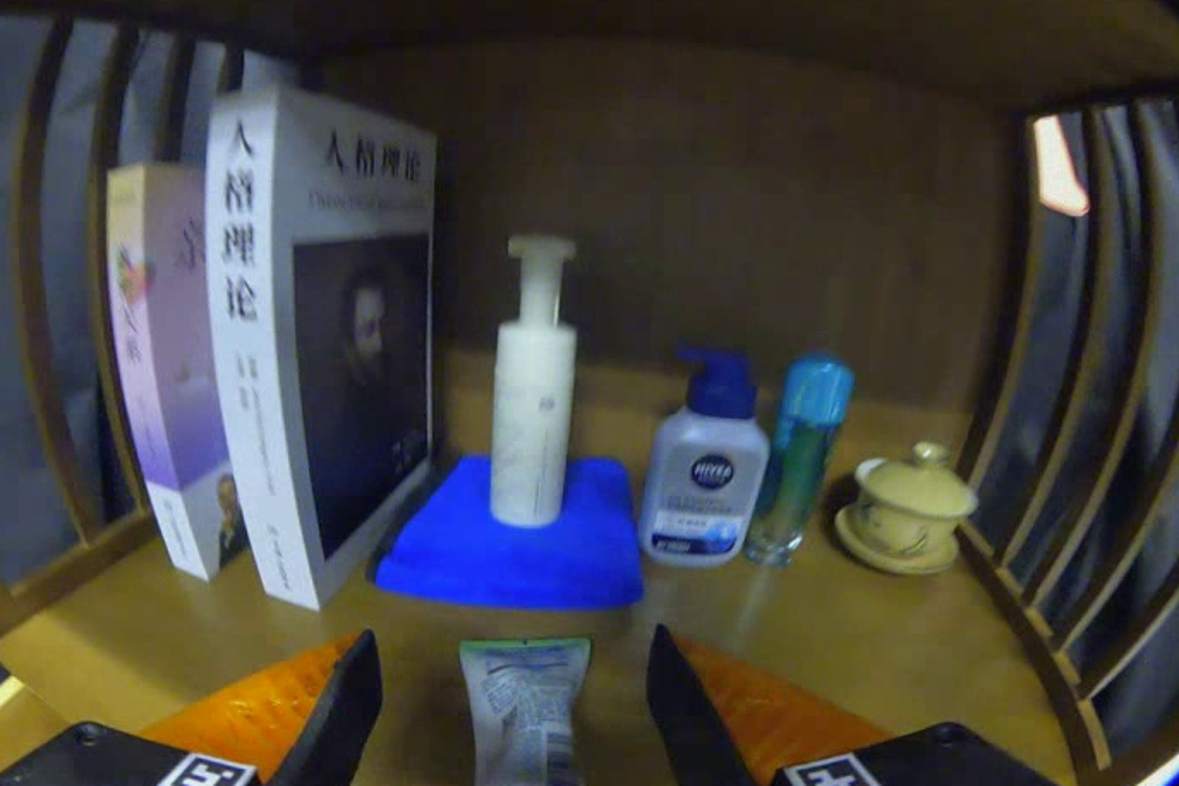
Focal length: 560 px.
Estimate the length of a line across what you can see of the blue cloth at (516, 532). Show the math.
True size ≈ 12.4 cm
Opposite edges: (403, 531), (634, 534)
Size in pixels = √((634 − 403)² + (534 − 531)²) = 231 px
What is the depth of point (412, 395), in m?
0.34
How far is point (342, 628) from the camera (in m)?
0.24
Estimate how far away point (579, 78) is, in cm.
30.5
